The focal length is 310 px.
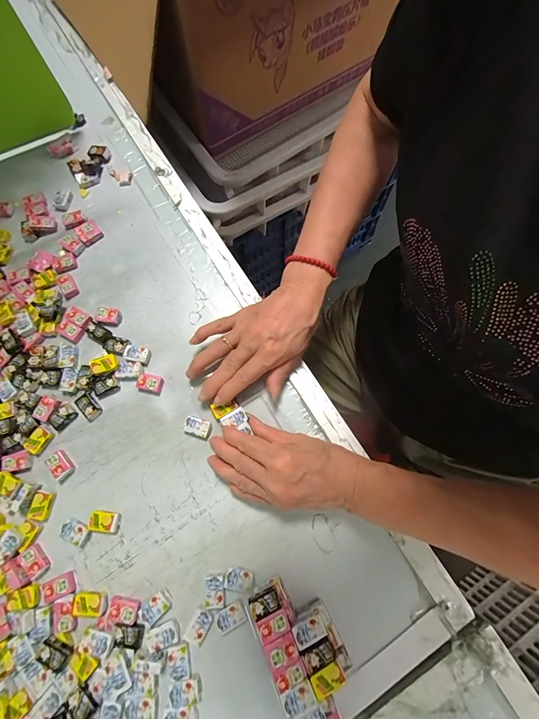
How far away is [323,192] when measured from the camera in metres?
0.330

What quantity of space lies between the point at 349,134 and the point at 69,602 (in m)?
0.523

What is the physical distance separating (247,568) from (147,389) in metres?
0.200

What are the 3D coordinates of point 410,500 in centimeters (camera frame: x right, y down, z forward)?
(11.2, 11.2, 24.4)

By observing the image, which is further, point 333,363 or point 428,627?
point 333,363

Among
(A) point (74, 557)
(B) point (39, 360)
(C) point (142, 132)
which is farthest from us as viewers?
(C) point (142, 132)

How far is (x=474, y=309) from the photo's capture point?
0.207 m

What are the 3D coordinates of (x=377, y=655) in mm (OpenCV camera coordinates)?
(95, 261, 273)

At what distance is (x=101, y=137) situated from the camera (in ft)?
1.474

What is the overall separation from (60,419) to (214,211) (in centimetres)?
40.0

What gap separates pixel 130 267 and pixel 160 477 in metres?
0.249

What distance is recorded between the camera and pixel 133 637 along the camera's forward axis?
0.896 feet

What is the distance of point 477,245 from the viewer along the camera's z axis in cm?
19.3

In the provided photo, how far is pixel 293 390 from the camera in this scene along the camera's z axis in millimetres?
335

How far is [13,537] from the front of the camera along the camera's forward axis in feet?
0.945

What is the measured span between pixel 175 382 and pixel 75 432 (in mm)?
115

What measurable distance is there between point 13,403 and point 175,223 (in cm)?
27.7

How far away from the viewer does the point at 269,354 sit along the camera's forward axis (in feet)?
0.984

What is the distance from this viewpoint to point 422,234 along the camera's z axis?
22.6 cm

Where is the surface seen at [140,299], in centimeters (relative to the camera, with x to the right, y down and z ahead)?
(-15.3, -7.1, 36.8)

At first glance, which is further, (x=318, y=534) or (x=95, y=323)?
(x=95, y=323)

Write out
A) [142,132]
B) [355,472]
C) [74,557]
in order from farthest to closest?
[142,132] > [74,557] > [355,472]

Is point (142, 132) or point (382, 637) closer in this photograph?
point (382, 637)
